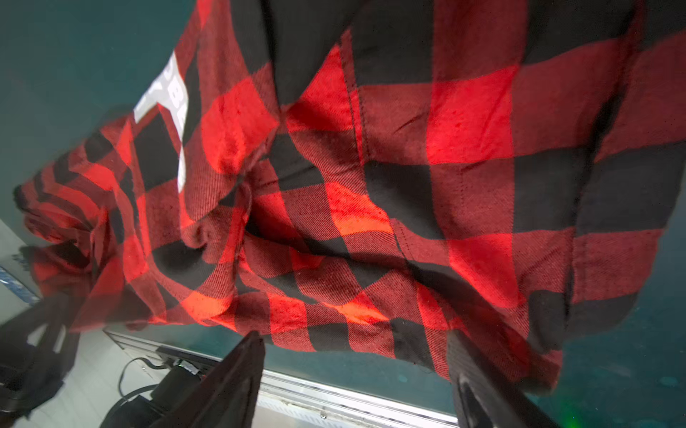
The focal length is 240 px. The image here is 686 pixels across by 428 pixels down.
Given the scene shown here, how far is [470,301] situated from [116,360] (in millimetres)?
833

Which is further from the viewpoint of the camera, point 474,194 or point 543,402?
point 543,402

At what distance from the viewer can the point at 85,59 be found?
0.638 feet

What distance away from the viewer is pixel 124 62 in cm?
18.2

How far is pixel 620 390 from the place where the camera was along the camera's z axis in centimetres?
17.0

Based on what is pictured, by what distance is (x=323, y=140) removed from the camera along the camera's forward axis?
0.138 metres

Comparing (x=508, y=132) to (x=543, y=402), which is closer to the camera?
(x=508, y=132)

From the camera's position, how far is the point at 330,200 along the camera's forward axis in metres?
0.158

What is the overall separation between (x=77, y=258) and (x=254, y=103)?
0.374m

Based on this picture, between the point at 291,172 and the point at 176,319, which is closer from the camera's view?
the point at 291,172

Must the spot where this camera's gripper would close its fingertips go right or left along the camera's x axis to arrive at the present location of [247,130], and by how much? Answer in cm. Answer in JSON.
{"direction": "left", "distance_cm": 4.5}

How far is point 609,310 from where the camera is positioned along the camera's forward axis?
0.124m

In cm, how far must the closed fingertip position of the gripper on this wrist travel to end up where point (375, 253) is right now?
8.7

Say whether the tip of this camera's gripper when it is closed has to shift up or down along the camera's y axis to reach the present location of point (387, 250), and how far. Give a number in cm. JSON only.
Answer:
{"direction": "up", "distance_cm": 2.2}

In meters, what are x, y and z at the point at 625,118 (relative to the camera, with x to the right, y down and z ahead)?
(0.108, -0.032, 0.093)

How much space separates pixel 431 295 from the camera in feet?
0.523

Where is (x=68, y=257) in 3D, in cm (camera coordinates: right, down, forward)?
(-35.3, 5.9, 30.3)

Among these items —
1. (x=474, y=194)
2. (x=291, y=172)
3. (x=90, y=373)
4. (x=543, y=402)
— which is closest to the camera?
(x=474, y=194)

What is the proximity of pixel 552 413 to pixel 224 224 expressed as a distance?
0.985 feet

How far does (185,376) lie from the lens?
435mm

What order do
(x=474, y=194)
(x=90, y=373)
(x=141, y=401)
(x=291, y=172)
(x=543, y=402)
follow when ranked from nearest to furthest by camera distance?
(x=474, y=194) < (x=291, y=172) < (x=543, y=402) < (x=141, y=401) < (x=90, y=373)

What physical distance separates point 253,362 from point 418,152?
12.1cm

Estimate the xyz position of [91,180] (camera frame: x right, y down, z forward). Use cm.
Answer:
(-25.0, -2.5, 23.5)

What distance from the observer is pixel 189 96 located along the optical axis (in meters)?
0.125

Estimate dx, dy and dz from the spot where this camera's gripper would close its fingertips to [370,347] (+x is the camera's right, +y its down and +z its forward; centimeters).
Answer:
(2.0, 5.7, 10.3)

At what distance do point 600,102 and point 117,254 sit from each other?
1.371ft

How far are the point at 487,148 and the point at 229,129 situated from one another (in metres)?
0.124
